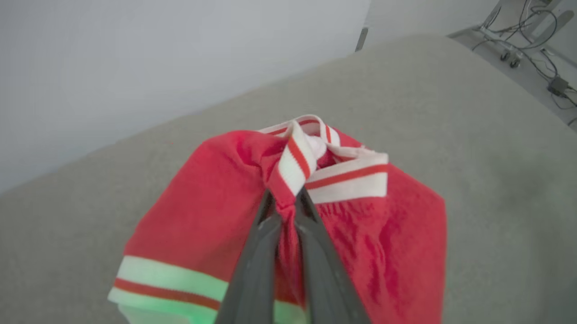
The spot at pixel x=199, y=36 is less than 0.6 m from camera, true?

Yes.

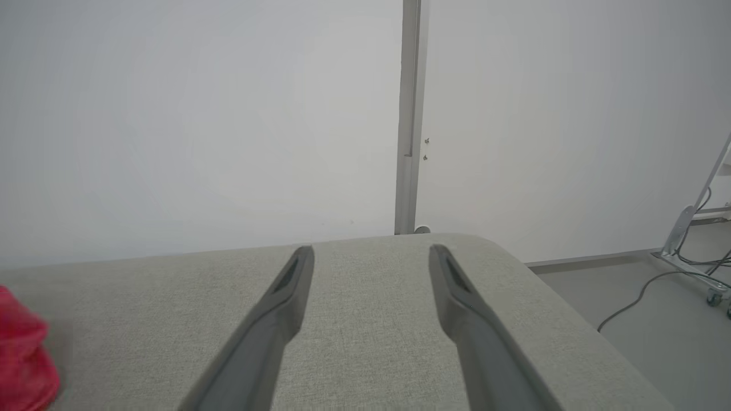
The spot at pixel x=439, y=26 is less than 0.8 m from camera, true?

Yes.

